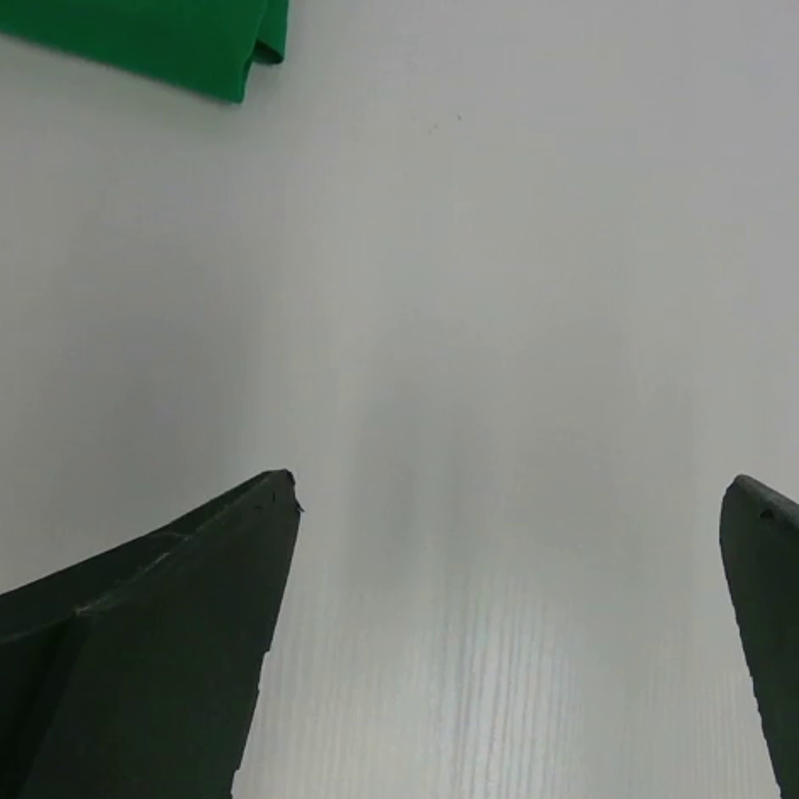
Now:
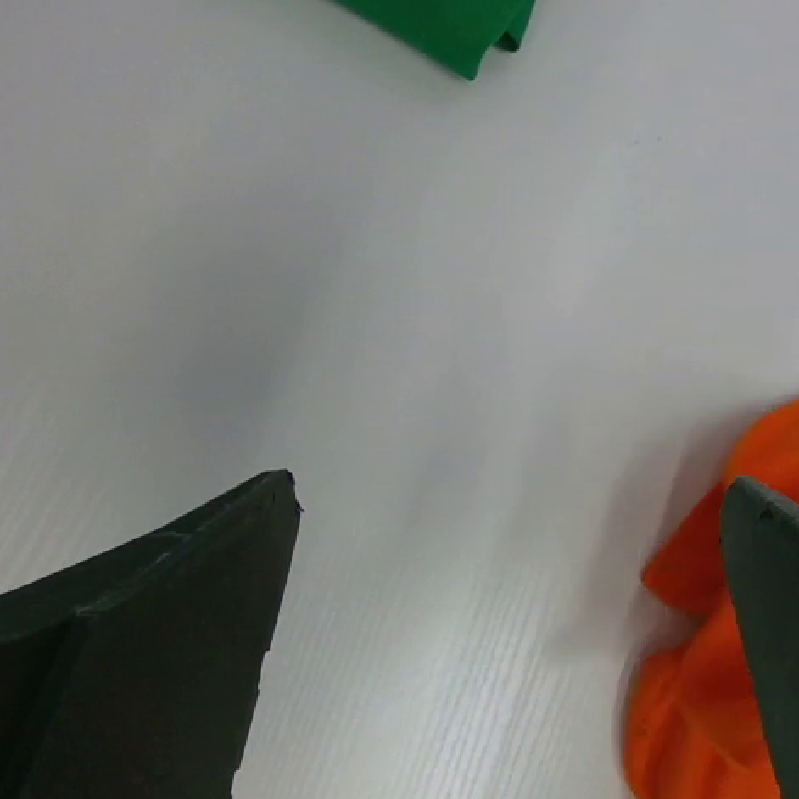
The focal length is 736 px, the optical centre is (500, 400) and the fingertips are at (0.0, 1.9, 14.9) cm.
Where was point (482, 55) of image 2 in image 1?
[246, 74]
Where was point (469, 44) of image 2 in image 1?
[224, 67]
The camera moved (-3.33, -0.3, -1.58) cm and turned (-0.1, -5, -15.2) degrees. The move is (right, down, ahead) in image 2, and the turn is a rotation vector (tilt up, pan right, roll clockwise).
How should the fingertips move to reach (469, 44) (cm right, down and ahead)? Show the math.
Same point in image 1: (224, 67)
Lens distortion: small
Corrected for the turn = (224, 67) rotated by (0.1, 5, 15.2) degrees = (388, 22)
Parallax in x = 388 − 469 = -81 px
Pixels from centre = 388 − 500 = -112 px
Depth = (focal length × move right − pixels from centre × move ahead) ÷ parallax = (736 × (-3.33) − (-112) × (-1.58)) ÷ (-81) = (-2450.88 − 176.96) ÷ (-81) = -2627.84 ÷ (-81) = 32.4 cm
Right of the camera = (x − centre x) × depth ÷ focal length = (469 − 500) × 32.4 ÷ 736 = -1.4 cm
Down from the camera = (y − centre y) × depth ÷ focal length = (44 − 400) × 32.4 ÷ 736 = -15.7 cm
From the fingertips = (right, down, depth) − fingertips = (-1.4, -15.7, 32.4) − (0.0, 1.9, 14.9) = (-1.4, -17.6, 17.5) cm
Would closing now pinch that exact spot? no
